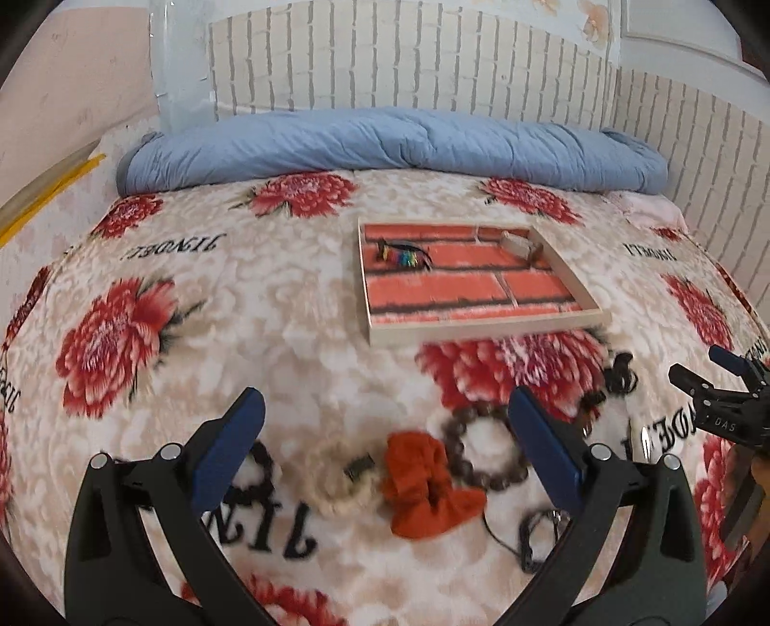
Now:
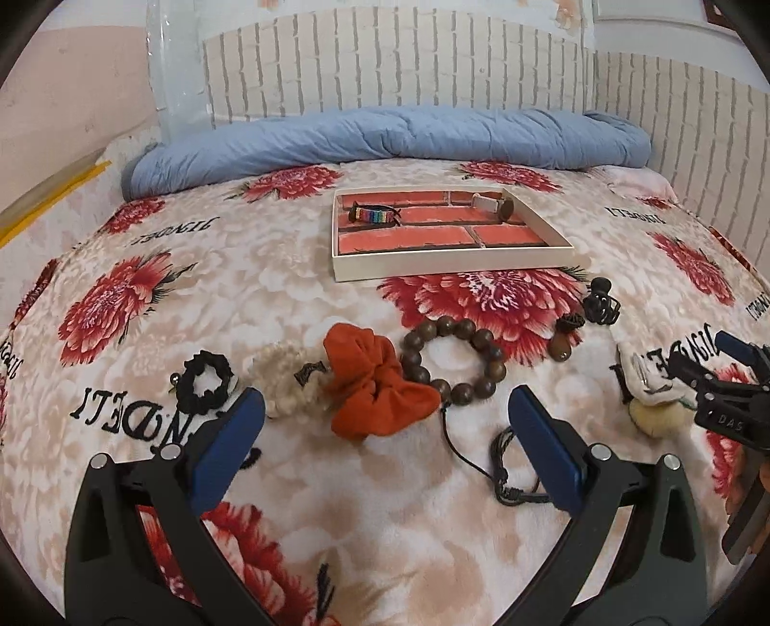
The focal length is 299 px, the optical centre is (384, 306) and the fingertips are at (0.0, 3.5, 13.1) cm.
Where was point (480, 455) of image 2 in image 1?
[510, 534]
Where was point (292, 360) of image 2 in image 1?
[340, 457]
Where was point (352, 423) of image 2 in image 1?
[412, 532]
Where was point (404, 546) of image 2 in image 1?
[449, 610]
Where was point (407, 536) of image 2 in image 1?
[452, 603]
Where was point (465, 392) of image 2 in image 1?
[502, 482]
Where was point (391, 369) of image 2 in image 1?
[445, 479]
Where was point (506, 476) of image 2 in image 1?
[531, 552]
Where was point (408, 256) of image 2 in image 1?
[448, 327]
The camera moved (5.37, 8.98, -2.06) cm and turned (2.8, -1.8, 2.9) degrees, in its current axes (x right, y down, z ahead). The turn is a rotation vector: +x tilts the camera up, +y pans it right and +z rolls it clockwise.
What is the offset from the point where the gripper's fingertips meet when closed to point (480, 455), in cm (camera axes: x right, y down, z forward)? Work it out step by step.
Same point in image 1: (510, 534)
Lens distortion: too large to triangulate
Depth by eye ≈ 18.9 cm
Right of the camera ≈ 6.9 cm
Down from the camera ≈ 10.7 cm
Offset = (right, down, depth) − fingertips = (6.9, 10.7, 18.9) − (0.0, 3.5, 13.1) = (6.9, 7.2, 5.8) cm
Would the fingertips close on that exact spot? no
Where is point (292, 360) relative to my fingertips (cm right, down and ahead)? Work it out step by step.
Same point in image 1: (340, 457)
Lens distortion: too large to triangulate
Depth by eye ≈ 23.5 cm
Right of the camera ≈ -7.6 cm
Down from the camera ≈ 4.5 cm
Offset = (right, down, depth) − fingertips = (-7.6, 4.5, 23.5) − (0.0, 3.5, 13.1) = (-7.6, 1.0, 10.4) cm
Would the fingertips close on that exact spot? no
